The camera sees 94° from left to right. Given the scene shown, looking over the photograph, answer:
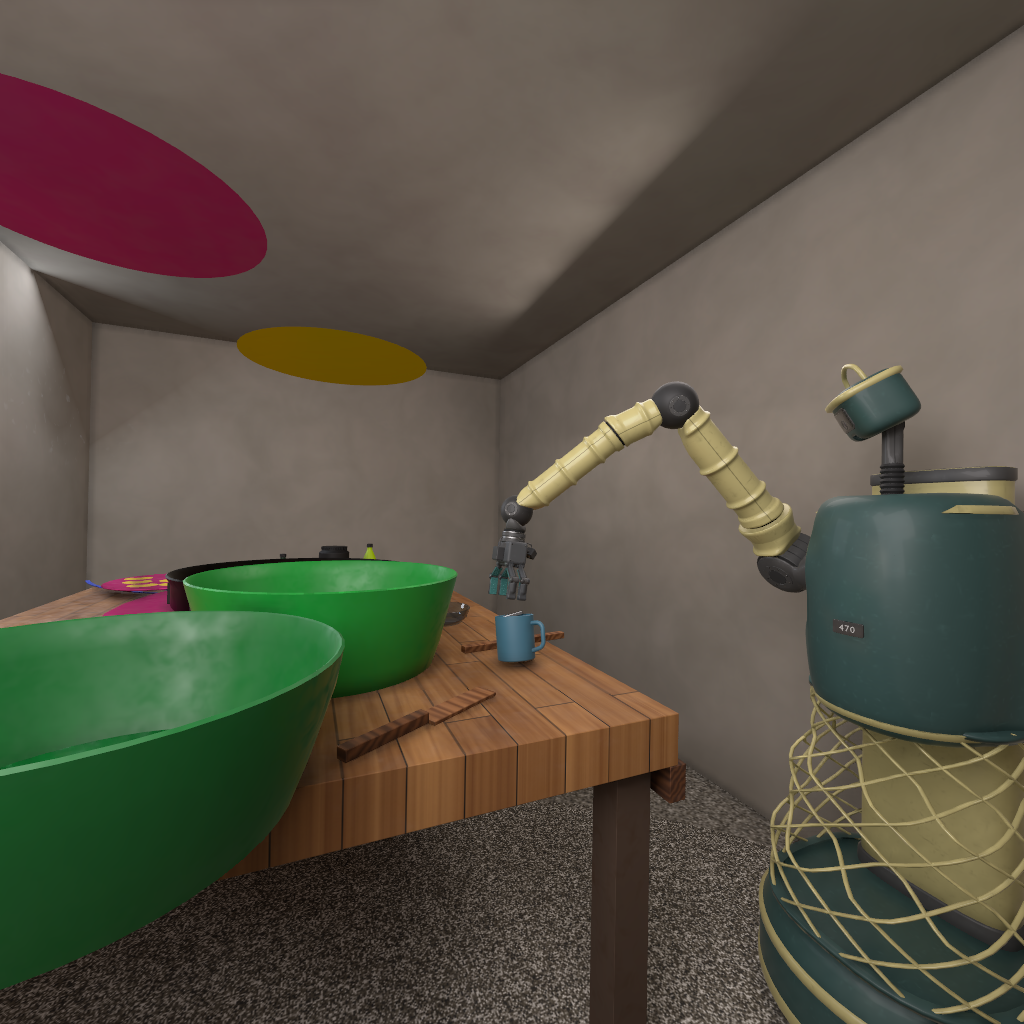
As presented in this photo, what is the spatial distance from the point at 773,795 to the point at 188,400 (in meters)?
3.990

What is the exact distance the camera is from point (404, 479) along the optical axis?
3.869 meters

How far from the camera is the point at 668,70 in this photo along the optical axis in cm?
126.8

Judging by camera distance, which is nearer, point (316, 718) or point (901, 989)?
point (316, 718)

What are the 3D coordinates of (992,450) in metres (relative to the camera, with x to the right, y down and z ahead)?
(1.198, -0.153, 1.173)

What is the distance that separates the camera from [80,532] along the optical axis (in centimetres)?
296.2

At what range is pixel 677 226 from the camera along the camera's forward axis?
6.384ft

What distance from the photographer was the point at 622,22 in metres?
1.147

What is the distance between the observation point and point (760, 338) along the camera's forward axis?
178.5 cm

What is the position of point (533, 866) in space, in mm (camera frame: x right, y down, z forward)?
(67, 1106, 1468)

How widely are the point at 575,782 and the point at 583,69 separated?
1.724 metres

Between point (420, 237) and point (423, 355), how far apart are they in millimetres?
1562

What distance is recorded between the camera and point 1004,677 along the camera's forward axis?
88.7 centimetres

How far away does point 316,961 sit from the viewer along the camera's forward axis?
1.145 metres

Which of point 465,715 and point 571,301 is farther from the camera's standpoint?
point 571,301

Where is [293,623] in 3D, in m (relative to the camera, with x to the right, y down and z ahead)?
(-0.377, 0.193, 0.813)

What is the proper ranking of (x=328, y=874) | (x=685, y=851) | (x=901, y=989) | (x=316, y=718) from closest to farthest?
(x=316, y=718), (x=901, y=989), (x=328, y=874), (x=685, y=851)

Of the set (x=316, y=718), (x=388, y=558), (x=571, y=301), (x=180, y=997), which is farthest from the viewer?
(x=388, y=558)

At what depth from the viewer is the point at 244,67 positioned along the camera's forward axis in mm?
1281

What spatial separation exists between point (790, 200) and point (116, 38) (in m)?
2.069

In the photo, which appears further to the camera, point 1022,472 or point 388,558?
point 388,558

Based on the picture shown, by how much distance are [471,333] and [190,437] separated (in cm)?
208.6

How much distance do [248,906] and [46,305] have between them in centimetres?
308.2
